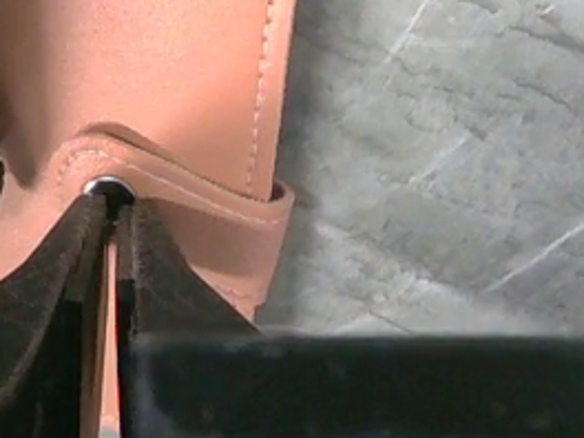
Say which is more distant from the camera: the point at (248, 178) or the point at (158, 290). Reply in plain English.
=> Of the point at (248, 178) and the point at (158, 290), the camera is farther from the point at (248, 178).
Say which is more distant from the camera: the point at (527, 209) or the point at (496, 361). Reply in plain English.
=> Of the point at (527, 209) and the point at (496, 361), the camera is farther from the point at (527, 209).
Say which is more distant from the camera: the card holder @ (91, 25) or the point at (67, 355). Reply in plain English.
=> Of the card holder @ (91, 25) and the point at (67, 355), the camera is farther from the card holder @ (91, 25).
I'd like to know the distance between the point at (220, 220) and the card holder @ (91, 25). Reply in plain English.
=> The vector from the point at (220, 220) to the card holder @ (91, 25) has a length of 3.9 cm.
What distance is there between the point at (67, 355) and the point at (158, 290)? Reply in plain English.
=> Measured in 3D, the distance from the point at (67, 355) to the point at (158, 290) is 1.6 cm.
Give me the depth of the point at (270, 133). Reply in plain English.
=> The estimated depth of the point at (270, 133) from the camera is 13.8 cm.
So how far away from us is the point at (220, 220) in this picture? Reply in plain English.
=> The scene depth at the point at (220, 220) is 14.7 cm.
